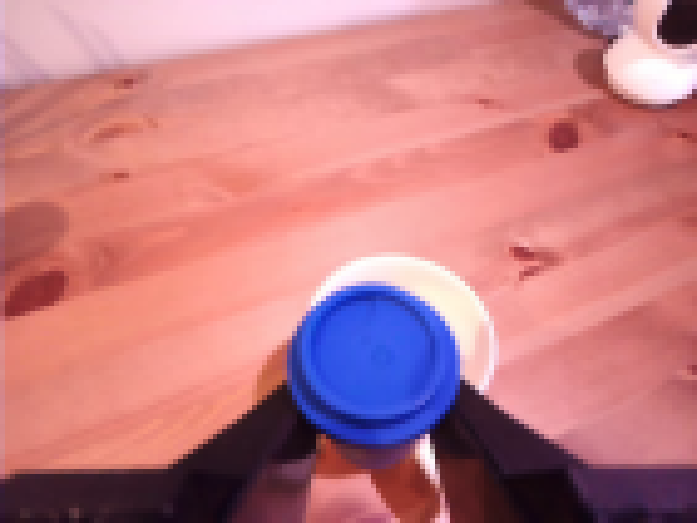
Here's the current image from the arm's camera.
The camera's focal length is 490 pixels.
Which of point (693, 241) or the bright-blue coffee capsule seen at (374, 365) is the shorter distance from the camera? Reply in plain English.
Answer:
Comparing point (693, 241) and the bright-blue coffee capsule seen at (374, 365), the smaller distance from the camera belongs to the bright-blue coffee capsule seen at (374, 365).
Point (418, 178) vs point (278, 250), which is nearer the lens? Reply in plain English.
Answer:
Between point (418, 178) and point (278, 250), the one that comes first in depth is point (278, 250).
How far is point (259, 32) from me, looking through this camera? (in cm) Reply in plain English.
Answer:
Relative to the camera, point (259, 32) sits at a depth of 46.8 centimeters.
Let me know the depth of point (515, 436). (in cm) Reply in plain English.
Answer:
Point (515, 436) has a depth from the camera of 8.8 centimeters.
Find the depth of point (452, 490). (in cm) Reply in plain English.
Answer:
The distance from the camera to point (452, 490) comes out to 10.4 centimeters.
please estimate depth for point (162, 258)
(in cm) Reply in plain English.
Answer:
From the look of it, point (162, 258) is 31.7 centimeters from the camera.
